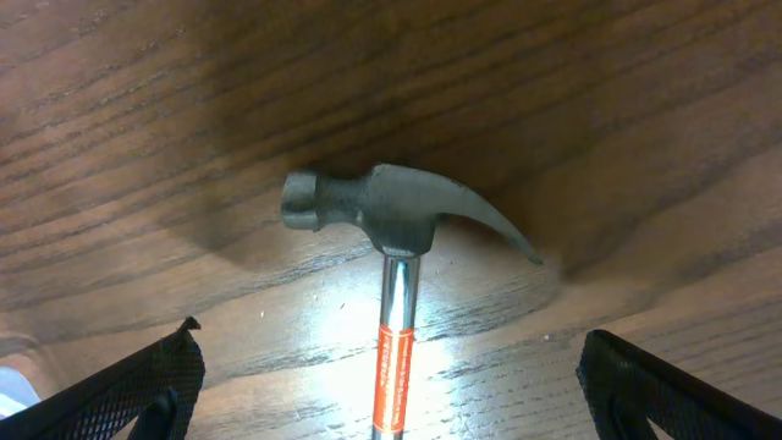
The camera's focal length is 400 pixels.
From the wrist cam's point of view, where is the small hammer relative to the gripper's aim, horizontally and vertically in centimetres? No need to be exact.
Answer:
right 0 centimeters / up 3 centimeters
